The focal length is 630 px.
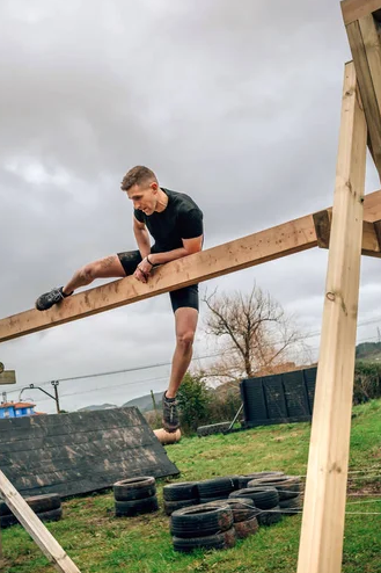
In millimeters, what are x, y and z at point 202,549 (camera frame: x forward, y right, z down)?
(6895, 126, 2871)

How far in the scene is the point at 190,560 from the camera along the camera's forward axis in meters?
6.65

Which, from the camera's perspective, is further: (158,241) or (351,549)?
(351,549)

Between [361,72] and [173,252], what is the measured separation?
1.57m

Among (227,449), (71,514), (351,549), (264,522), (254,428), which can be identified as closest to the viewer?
(351,549)

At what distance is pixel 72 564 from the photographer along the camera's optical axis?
6.33m

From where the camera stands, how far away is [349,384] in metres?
2.15

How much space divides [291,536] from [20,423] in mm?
6807

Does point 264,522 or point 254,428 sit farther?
point 254,428

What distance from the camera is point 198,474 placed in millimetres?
13136

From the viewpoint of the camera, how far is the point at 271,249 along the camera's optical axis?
3513 mm

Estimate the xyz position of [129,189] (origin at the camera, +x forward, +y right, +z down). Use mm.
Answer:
(3858, -379, -597)

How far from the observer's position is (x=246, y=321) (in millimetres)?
27274

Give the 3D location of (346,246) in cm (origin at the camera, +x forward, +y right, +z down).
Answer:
(242, 60, -15)

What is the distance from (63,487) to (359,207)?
33.9ft

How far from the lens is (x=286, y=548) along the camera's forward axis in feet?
21.6

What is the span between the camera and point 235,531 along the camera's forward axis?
24.1ft

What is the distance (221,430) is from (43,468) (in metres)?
11.1

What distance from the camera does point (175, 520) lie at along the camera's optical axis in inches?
281

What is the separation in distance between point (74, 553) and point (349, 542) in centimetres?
350

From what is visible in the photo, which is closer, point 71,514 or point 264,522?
point 264,522

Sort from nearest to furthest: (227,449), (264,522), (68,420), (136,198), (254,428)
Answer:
(136,198)
(264,522)
(68,420)
(227,449)
(254,428)

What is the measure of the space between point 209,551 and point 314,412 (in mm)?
5421
